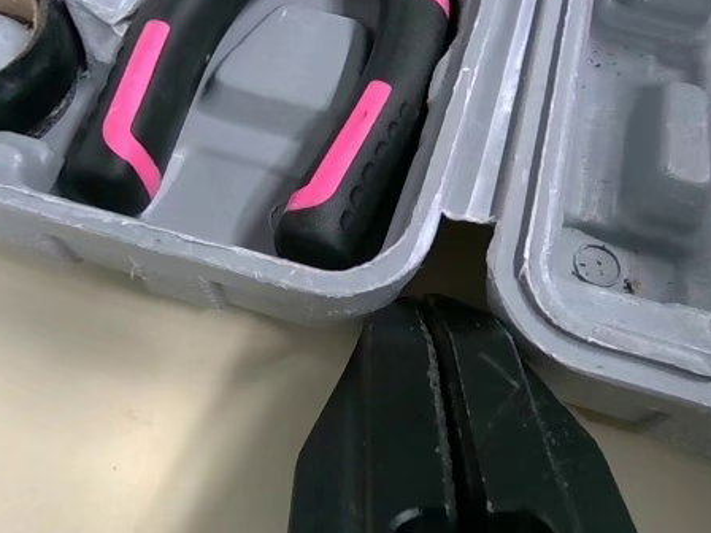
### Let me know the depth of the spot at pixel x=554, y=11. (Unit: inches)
About 4.2 in

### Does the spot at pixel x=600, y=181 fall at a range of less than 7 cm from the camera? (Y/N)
N

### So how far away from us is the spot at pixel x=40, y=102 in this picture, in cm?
About 10.4 cm

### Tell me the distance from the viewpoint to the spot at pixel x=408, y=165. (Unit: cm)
About 9.8 cm

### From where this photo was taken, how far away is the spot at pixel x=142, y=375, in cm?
About 9.8 cm

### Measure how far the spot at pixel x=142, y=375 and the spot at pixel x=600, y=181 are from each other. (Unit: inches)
About 3.2 in

